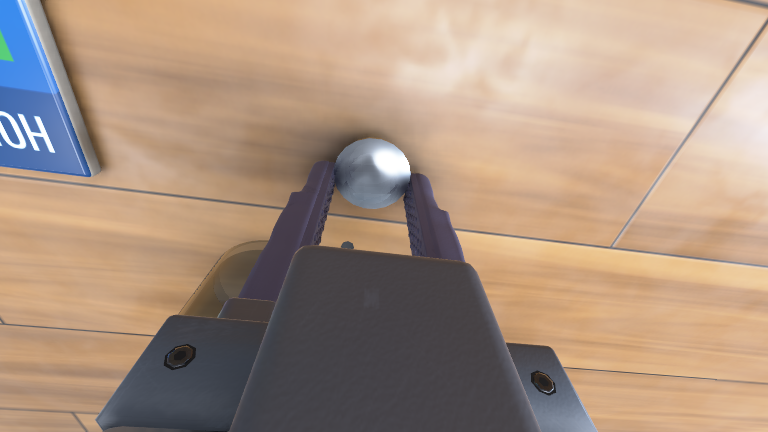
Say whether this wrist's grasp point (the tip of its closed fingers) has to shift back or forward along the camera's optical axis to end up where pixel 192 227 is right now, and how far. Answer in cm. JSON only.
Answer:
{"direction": "forward", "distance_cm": 3.0}

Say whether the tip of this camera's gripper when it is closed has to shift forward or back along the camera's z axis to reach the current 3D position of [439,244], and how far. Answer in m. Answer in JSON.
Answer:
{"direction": "back", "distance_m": 0.057}

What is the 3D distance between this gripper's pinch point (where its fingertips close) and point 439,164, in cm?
4.2

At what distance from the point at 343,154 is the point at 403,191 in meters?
0.037

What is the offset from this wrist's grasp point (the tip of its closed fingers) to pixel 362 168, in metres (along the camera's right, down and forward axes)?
(-0.003, -0.005, -0.016)

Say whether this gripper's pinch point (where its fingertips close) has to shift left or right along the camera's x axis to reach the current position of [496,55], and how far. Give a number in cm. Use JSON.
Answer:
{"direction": "right", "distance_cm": 6.2}

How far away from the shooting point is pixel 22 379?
284 mm

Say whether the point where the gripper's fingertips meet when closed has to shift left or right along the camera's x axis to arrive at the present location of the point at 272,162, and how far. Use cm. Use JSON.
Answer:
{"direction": "left", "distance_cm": 5.7}

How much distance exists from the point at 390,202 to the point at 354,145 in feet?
0.120

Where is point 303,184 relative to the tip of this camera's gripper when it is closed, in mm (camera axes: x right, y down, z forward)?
(-41, 0, 15)

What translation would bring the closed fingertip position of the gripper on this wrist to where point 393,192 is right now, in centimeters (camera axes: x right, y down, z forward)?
(1.2, 0.7, -0.8)

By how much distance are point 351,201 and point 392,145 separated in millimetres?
38

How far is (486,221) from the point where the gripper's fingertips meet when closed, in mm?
84

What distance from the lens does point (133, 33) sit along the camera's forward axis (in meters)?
0.140

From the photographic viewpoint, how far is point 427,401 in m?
0.032

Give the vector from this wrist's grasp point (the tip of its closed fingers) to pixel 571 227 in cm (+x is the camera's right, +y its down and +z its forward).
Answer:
(13.2, 2.7, 3.5)

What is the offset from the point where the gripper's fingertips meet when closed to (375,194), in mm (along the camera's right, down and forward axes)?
(3, 8, -8)

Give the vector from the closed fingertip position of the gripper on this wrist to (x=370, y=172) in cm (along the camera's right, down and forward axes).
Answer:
(0.0, -0.3, -1.5)

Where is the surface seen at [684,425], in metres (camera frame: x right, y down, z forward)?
(0.352, 0.246, 0.357)

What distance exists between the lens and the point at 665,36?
0.474 feet
